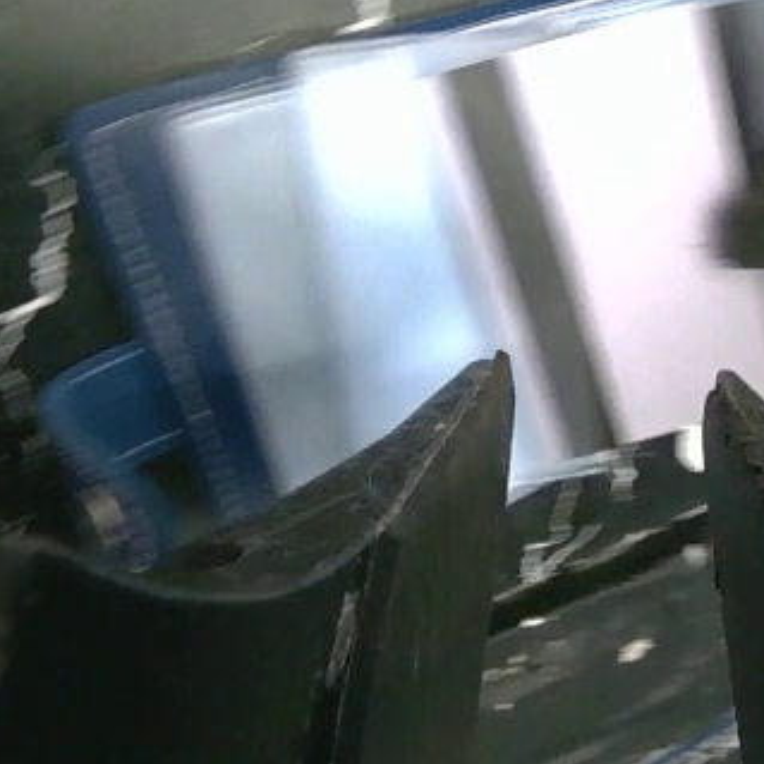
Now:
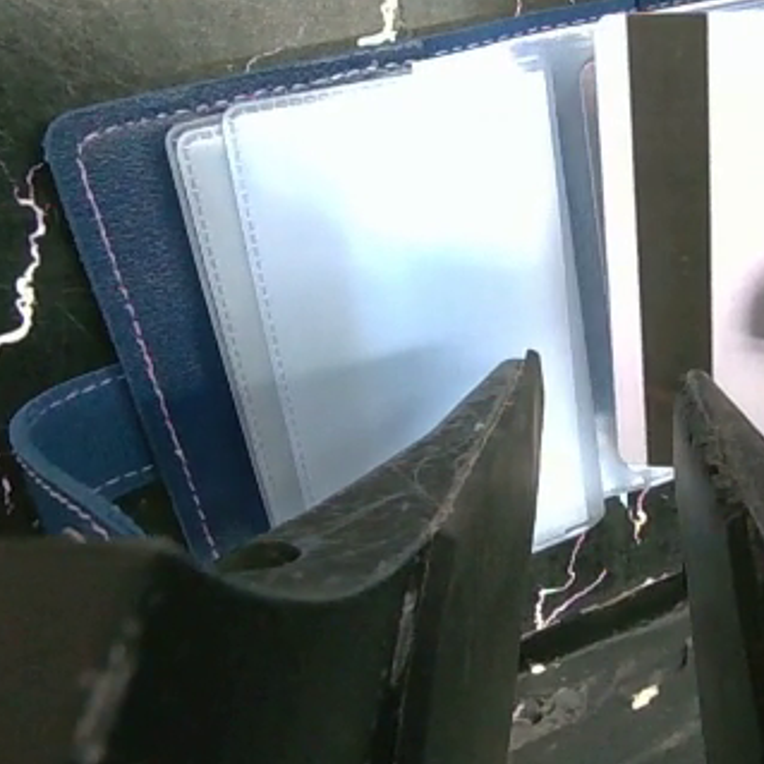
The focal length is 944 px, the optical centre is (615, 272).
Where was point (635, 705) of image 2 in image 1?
[630, 658]
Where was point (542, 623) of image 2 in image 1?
[530, 578]
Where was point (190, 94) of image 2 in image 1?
[192, 81]
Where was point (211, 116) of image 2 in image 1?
[212, 100]
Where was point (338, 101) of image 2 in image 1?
[328, 84]
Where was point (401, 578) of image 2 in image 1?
on the gripper
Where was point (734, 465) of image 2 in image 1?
on the gripper
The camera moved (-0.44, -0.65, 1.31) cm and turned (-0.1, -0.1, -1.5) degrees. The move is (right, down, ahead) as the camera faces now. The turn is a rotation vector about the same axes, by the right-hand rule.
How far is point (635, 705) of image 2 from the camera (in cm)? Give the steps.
Same point in image 1: (630, 658)
Lens distortion: small
Without the rotation = (630, 658) rotated by (0.1, 0.1, 1.5) degrees = (622, 656)
Shift in y = 656 - 705 = -49 px
Pixels from centre = 656 - 272 = 384 px
Depth = (focal length × move down - pixels from centre × move ahead) / shift = (944 × (-0.65) - 384 × 1.31) / (-49) = (-613.6 - 503.04) / (-49) = -1116.64 / (-49) = 22.8 cm
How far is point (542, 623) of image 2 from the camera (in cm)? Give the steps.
Same point in image 1: (530, 578)
Lens distortion: small
Without the rotation = (530, 578) rotated by (0.1, 0.1, 1.5) degrees = (524, 574)
Shift in y = 574 - 623 = -49 px
Pixels from centre = 574 - 272 = 302 px
Depth = (focal length × move down - pixels from centre × move ahead) / shift = (944 × (-0.65) - 302 × 1.31) / (-49) = (-613.6 - 395.62) / (-49) = -1009.22 / (-49) = 20.6 cm
